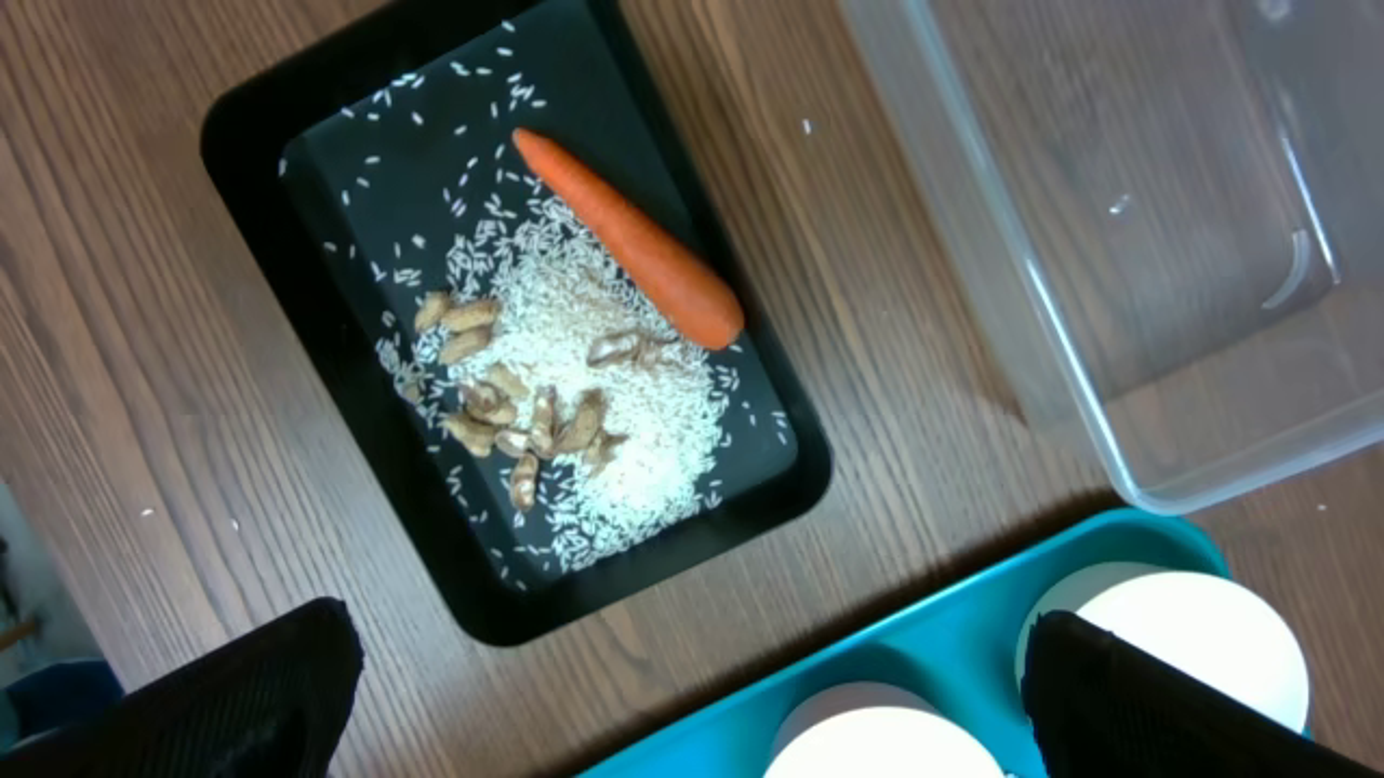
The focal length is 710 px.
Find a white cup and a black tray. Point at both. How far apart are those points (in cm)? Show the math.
White cup: at (868, 731), depth ~ 31.1 cm
Black tray: at (770, 472), depth ~ 34.6 cm
Gap in the image plane ~ 11.9 cm
Depth gap = 34.6 - 31.1 = 3.5 cm
Distance = sqrt(gap in the image plane**2 + depth gap**2) = sqrt(11.9**2 + 3.5**2) = 12.4 cm
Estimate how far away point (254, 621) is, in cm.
36.2
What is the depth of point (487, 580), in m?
0.349
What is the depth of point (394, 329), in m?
0.339
